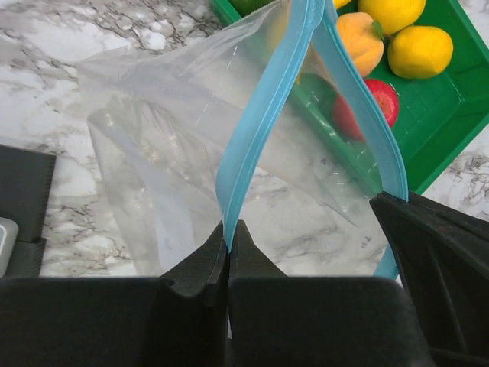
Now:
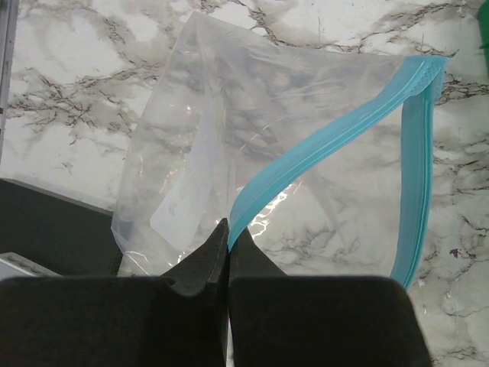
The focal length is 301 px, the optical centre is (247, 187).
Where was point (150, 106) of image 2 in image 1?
[58, 43]
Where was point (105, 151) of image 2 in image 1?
[12, 90]
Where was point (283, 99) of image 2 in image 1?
[189, 40]
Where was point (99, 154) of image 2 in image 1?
[6, 92]
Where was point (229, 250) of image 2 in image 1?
on the gripper
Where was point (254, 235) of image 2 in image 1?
[174, 161]
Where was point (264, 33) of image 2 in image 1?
out of view
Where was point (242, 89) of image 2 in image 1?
[151, 30]
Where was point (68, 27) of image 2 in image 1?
out of view
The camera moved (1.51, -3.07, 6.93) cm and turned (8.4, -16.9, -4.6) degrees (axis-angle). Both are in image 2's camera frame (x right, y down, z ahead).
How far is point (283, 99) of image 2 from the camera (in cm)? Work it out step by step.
Same point in image 1: (189, 40)
Lens distortion: small
With the camera's turn undone = (189, 40) rotated by (-8.4, 16.9, 4.6) degrees = (289, 92)
Parallax in y = 92 - 99 = -7 px, too small to triangulate
Estimated depth: about 32.7 cm
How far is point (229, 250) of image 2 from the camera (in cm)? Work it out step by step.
Same point in image 1: it moves with the camera, so can't triangulate
Estimated depth: about 10.3 cm
